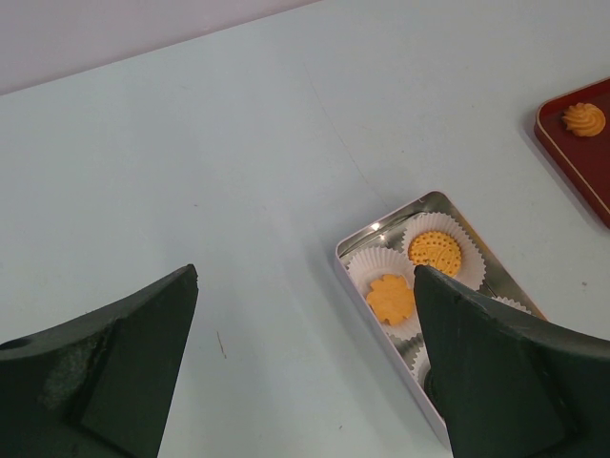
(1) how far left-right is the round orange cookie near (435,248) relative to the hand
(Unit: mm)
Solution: Right: 118 mm
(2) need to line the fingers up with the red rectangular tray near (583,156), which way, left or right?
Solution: Right
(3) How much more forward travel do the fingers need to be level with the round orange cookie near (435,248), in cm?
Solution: 12.3 cm
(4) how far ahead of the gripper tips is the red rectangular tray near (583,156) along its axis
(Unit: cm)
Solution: 22.4 cm
